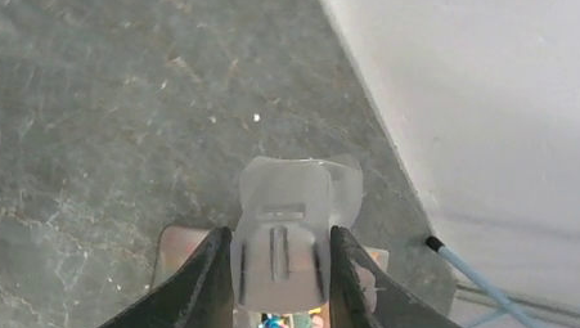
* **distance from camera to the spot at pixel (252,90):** 503 millimetres
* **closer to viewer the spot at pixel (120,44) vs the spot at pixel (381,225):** the spot at pixel (120,44)
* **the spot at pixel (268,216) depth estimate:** 149 millimetres
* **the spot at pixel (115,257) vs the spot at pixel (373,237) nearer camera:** the spot at pixel (115,257)
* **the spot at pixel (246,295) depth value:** 141 millimetres
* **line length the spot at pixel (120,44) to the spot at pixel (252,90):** 144 millimetres
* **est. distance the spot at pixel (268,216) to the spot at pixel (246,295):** 21 millimetres
